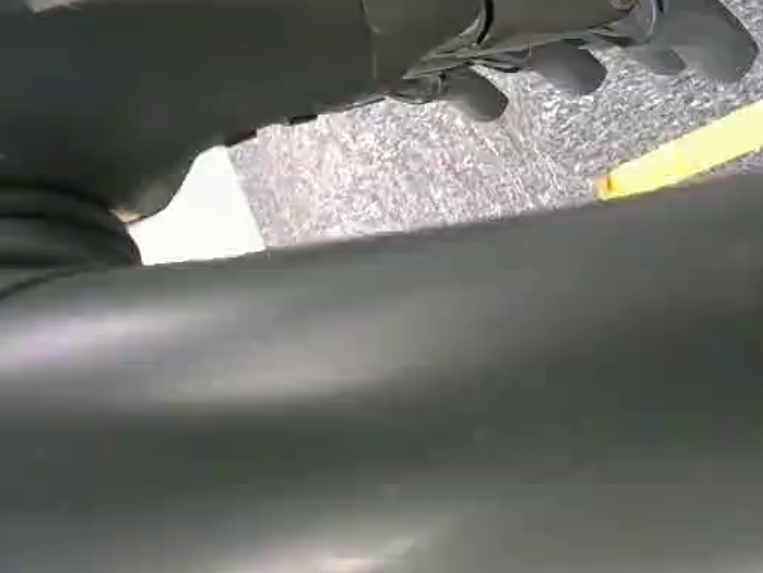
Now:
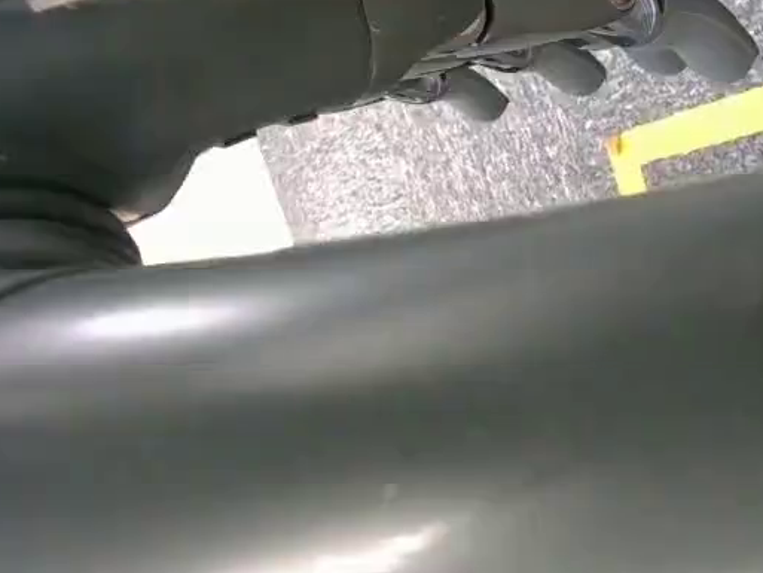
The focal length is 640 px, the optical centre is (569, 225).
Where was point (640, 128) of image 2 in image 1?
[627, 165]
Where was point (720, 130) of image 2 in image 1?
[705, 156]
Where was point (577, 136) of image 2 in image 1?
[568, 180]
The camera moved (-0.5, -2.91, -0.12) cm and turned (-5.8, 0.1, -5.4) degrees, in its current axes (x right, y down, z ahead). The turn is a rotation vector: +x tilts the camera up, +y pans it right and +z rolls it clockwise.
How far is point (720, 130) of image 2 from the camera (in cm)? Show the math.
Match in image 1: (705, 156)
Lens distortion: small
With the camera's turn undone = (705, 156) rotated by (5.8, -0.1, 5.4) degrees = (715, 103)
Disparity in y = 103 − 130 = -27 px
Pixels from centre = 103 − 225 = -122 px
Depth = (focal length × move down − pixels from centre × move ahead) ÷ disparity = (640 × (-2.91) − (-122) × (-0.12)) ÷ (-27) = (-1862.4 − 14.64) ÷ (-27) = -1877.04 ÷ (-27) = 69.5 cm
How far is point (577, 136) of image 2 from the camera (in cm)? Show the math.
Match in image 1: (568, 180)
Lens distortion: small
With the camera's turn undone = (568, 180) rotated by (5.8, -0.1, 5.4) degrees = (574, 114)
Disparity in y = 114 − 136 = -22 px
Pixels from centre = 114 − 225 = -111 px
Depth = (focal length × move down − pixels from centre × move ahead) ÷ disparity = (640 × (-2.91) − (-111) × (-0.12)) ÷ (-22) = (-1862.4 − 13.32) ÷ (-22) = -1875.72 ÷ (-22) = 85.3 cm
